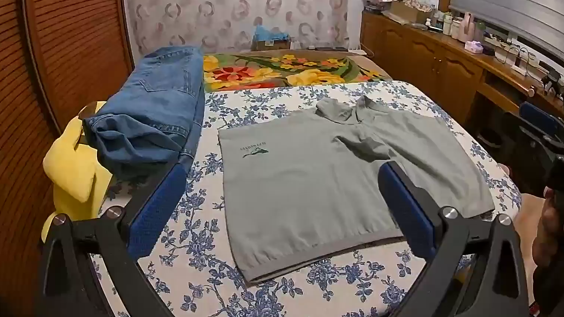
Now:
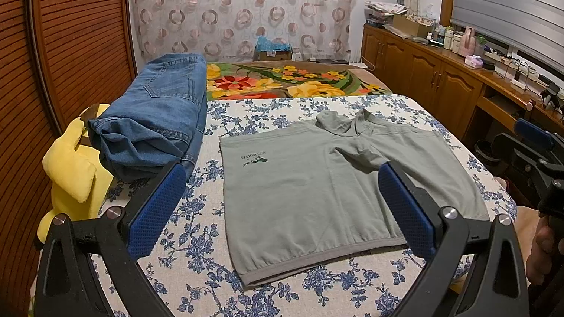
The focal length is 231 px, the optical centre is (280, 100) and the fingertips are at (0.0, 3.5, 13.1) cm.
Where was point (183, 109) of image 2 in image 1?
[180, 102]
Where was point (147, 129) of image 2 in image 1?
[144, 124]
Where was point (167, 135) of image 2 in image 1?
[164, 130]
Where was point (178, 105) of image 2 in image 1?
[174, 98]
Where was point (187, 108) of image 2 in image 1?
[184, 101]
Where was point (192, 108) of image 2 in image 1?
[188, 100]
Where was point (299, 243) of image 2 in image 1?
[302, 236]
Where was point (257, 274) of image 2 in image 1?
[260, 270]
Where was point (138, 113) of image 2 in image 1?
[134, 109]
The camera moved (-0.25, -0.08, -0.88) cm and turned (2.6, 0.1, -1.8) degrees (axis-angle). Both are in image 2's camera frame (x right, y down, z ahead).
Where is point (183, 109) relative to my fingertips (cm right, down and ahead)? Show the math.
Match in image 1: (180, 102)
Lens distortion: small
Corrected for the turn = (180, 102) rotated by (-2.6, -0.1, 1.8) degrees = (179, 109)
Shift in x = 179 - 183 = -4 px, too small to triangulate
Depth ≈ 32.0 cm
Right of the camera ≈ -14.4 cm
Down from the camera ≈ 1.3 cm
Offset = (right, down, depth) - fingertips = (-14.4, 1.3, 32.0) - (0.0, 3.5, 13.1) = (-14.4, -2.2, 18.9) cm
Would the fingertips close on that exact spot? no
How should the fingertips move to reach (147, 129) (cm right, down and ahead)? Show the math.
Match in image 1: (144, 124)
Lens distortion: too large to triangulate
Depth ≈ 25.8 cm
Right of the camera ≈ -17.0 cm
Down from the camera ≈ 3.7 cm
Offset = (right, down, depth) - fingertips = (-17.0, 3.7, 25.8) - (0.0, 3.5, 13.1) = (-17.0, 0.2, 12.7) cm
Would the fingertips close on that exact spot? no
